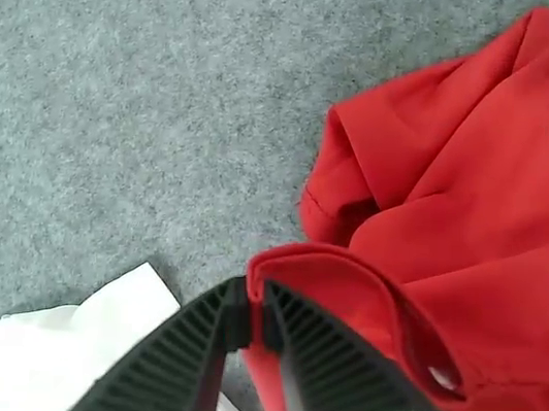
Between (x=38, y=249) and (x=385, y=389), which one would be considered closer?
(x=385, y=389)

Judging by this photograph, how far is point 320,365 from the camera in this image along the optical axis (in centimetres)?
9.5

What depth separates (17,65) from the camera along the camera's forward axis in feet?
1.029

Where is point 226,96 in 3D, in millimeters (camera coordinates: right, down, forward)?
(-28, -64, 275)

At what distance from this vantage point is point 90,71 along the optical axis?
29.9cm

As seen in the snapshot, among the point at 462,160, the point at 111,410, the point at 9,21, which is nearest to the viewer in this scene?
the point at 111,410

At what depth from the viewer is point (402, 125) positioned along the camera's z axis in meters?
0.224

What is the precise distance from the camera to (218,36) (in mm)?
280

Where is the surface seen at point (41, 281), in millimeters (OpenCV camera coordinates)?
(-145, 48, 293)

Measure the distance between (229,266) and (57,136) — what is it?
14.2 cm

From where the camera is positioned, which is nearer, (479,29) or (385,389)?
(385,389)

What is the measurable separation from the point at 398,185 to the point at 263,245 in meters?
0.082

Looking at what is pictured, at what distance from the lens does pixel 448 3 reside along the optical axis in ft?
0.814

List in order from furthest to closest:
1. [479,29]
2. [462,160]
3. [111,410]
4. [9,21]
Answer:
[9,21] → [479,29] → [462,160] → [111,410]

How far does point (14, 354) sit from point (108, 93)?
0.571 feet

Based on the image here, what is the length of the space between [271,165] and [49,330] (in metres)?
0.169

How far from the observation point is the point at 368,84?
25.4 cm

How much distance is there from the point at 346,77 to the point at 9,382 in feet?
0.904

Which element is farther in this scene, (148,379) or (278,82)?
(278,82)

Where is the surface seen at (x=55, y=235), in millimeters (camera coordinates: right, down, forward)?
(-137, 19, 293)

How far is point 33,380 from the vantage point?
287 millimetres

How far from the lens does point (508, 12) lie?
240mm

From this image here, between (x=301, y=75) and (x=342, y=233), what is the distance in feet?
0.307
